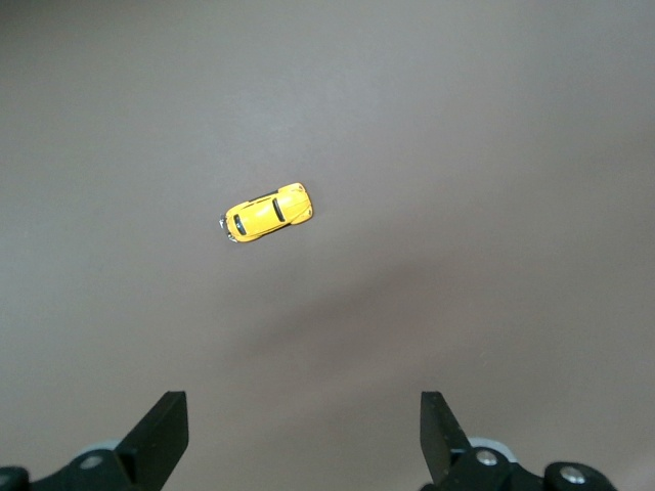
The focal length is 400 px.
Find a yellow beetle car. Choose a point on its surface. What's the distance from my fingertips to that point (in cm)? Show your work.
Where the fingertips would meet: at (305, 399), depth ≈ 16.4 cm
Yellow beetle car: at (262, 215), depth ≈ 46.8 cm
Forward = object depth - fingertip depth = 46.8 - 16.4 = 30.4 cm
Right of the fingertips ≈ -7.0 cm
Down from the fingertips ≈ -10.3 cm
Total distance = √(forward² + right² + down²) = √(30.4² + (-7.0)² + (-10.3)²) = 32.9 cm
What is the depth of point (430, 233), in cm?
51.3
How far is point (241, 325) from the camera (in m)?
0.527
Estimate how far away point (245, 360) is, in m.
0.536
